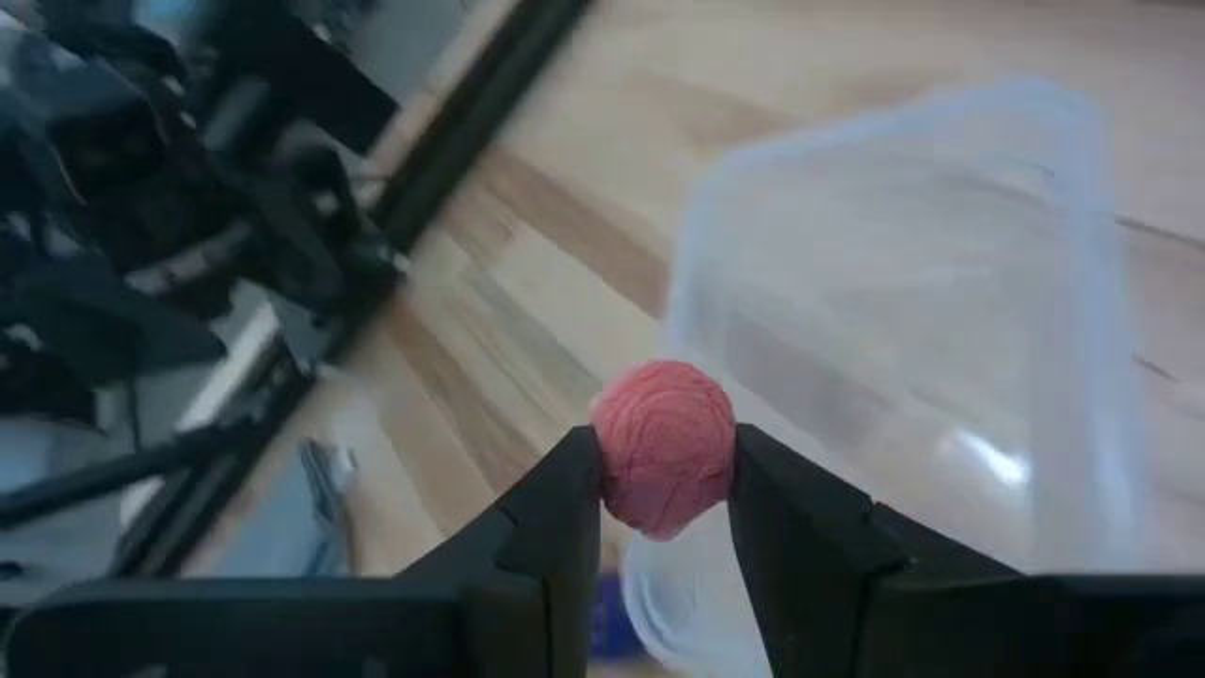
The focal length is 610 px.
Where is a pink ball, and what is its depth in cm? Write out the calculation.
Position in the image: (663, 420)
Endpoints: (653, 363), (680, 530)
Span in the image = √((680 - 653)² + (530 - 363)²) = 169 px
Real span ≈ 2.9 cm
Depth = focal length · real span / span in the image = 610 · 2.9 / 169 = 10.5 cm
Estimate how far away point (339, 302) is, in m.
0.494
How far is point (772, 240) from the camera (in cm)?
30.6
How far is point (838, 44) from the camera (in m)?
0.330
